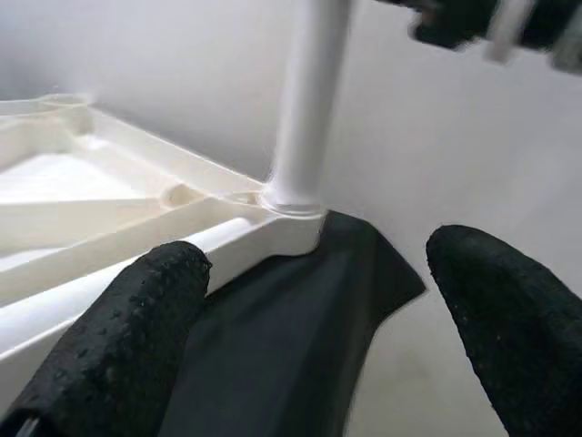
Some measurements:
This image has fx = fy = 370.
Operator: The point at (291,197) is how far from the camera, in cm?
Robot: 30.4 cm from the camera.
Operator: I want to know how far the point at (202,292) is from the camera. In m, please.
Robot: 0.097 m, roughly.
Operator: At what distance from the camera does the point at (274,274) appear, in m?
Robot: The camera is 0.310 m from the point at (274,274).
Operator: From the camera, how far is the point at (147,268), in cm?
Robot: Depth: 7.7 cm.
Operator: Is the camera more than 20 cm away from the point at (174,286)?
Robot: No.
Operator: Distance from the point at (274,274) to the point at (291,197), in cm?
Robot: Around 6.6 cm.
